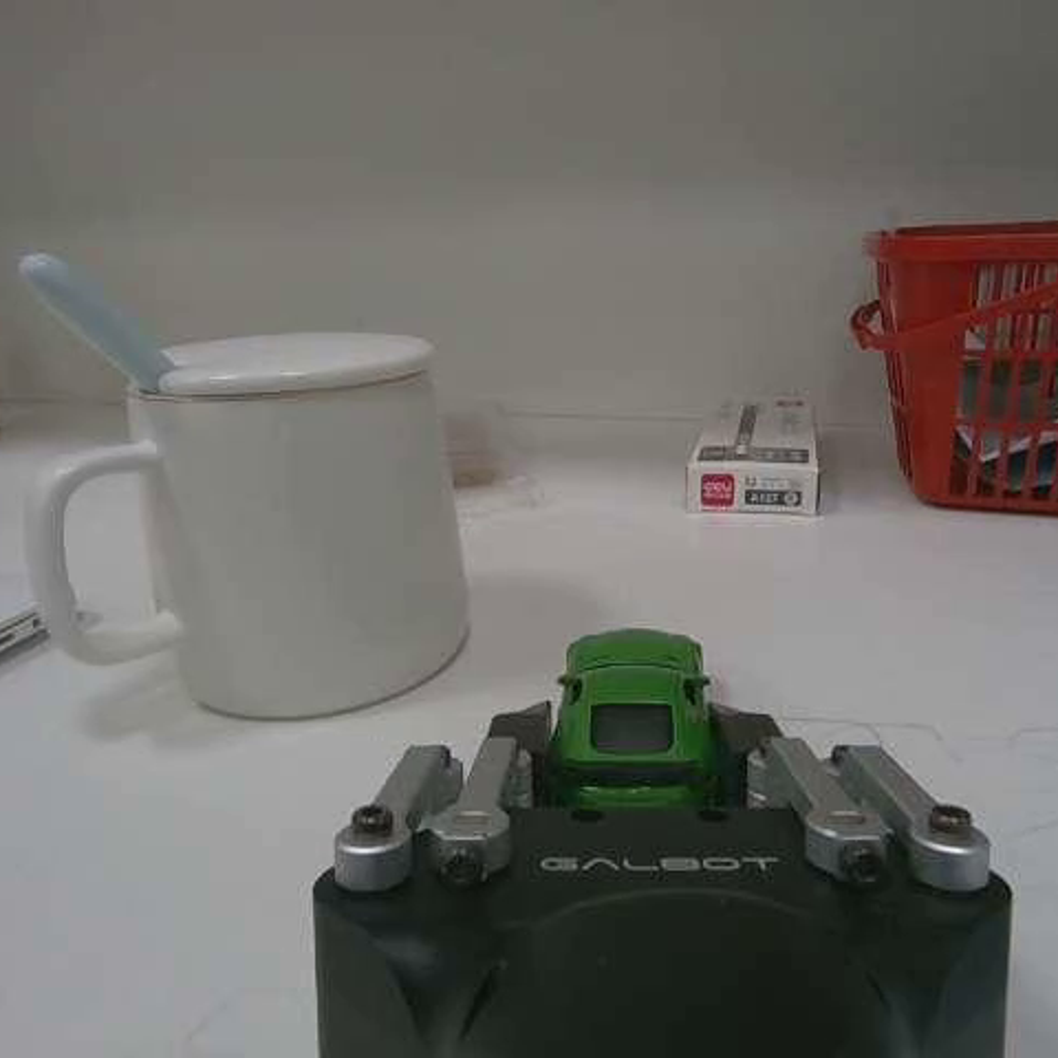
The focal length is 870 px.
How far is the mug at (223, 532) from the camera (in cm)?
22.5
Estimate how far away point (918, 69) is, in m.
0.463
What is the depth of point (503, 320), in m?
0.585
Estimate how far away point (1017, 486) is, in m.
0.368
